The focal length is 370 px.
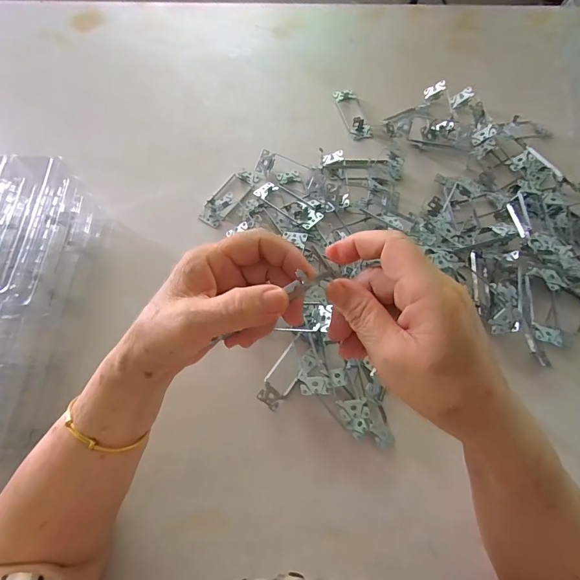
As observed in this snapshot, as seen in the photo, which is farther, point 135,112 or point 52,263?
point 135,112

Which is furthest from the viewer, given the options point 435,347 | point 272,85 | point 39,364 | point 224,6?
point 224,6

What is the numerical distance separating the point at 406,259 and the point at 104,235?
0.423 m

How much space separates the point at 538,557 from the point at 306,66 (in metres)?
0.692

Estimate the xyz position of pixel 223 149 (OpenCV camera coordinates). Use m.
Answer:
(-0.104, -0.218, 0.569)

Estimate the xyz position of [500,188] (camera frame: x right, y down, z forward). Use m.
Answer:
(0.301, -0.145, 0.522)

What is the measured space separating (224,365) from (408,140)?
1.402ft

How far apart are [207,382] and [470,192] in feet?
1.397

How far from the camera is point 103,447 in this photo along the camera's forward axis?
0.923 ft

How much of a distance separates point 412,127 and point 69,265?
52.1cm

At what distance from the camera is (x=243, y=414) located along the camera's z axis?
0.412m

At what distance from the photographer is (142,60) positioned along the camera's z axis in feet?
2.015

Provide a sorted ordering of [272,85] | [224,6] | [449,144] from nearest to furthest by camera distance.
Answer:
[449,144] < [272,85] < [224,6]

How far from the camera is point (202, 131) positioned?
572mm

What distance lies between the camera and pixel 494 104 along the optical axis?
0.614 meters

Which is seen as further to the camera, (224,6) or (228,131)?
(224,6)

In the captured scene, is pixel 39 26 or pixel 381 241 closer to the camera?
pixel 381 241

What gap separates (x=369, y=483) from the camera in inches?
15.06

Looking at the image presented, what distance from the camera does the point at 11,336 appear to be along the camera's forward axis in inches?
13.61

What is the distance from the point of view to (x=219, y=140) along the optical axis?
57.3cm

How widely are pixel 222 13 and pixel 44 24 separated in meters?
0.307

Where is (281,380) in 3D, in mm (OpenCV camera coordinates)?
(-10, 102, 409)

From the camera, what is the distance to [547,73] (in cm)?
60.3
